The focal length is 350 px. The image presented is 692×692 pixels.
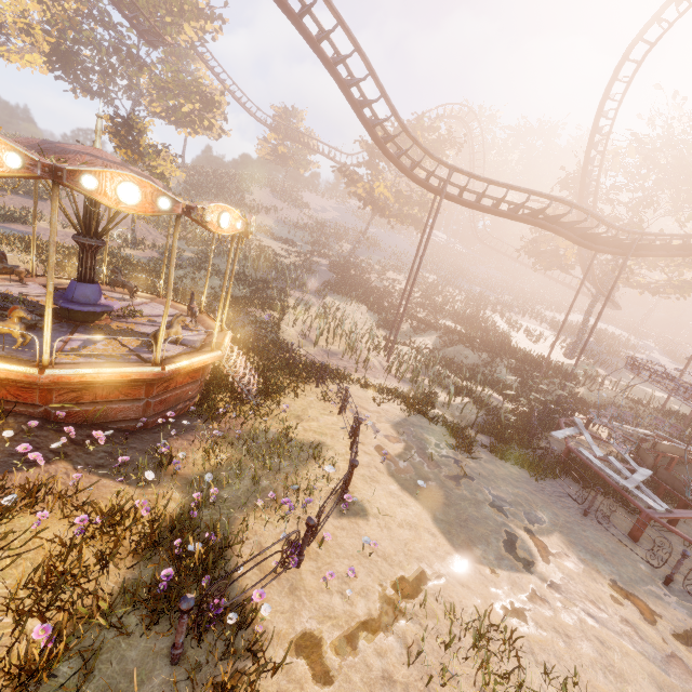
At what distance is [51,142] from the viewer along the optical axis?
298 inches

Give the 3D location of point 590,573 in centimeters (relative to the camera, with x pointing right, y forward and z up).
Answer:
(527, 745, -490)

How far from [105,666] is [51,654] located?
570 millimetres

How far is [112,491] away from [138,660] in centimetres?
314

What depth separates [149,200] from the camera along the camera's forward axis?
6352 mm

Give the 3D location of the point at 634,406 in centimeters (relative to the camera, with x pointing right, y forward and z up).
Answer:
(1826, 2192, -380)

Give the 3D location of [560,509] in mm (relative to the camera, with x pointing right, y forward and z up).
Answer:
(5956, 9602, -4546)

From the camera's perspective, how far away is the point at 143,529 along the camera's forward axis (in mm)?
5379

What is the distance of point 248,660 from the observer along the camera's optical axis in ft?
13.8

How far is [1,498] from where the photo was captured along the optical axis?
5.22 meters

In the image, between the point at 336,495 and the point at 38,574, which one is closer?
the point at 38,574

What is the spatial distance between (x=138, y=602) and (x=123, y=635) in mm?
457

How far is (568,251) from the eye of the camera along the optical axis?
27938 mm

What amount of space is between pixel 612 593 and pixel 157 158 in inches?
1078

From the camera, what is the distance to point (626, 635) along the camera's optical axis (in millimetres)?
6188

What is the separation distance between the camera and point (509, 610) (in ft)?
19.7

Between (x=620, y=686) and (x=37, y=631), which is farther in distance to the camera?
(x=620, y=686)

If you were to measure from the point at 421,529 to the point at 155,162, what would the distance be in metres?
24.3

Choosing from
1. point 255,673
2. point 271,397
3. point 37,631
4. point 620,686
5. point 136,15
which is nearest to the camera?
point 37,631

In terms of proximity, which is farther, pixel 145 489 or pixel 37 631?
pixel 145 489

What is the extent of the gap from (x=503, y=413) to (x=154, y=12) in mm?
45093

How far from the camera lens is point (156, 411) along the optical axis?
8.53m

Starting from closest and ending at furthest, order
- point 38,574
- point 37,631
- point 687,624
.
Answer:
point 37,631
point 38,574
point 687,624
